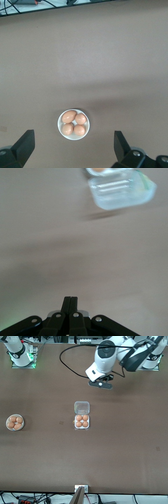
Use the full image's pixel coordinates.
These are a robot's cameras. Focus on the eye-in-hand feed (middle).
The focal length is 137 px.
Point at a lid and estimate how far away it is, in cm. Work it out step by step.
Position in the image: (121, 189)
Opposite edges: (89, 188), (156, 188)
Size in the image = 156 − 89 = 67 px
Real size ≈ 16.0 cm
Depth = focal length × real size / size in the image = 137 × 16.0 / 67 = 32.7 cm
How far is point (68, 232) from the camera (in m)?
0.360
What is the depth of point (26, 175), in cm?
31.1
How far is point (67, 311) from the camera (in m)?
0.128
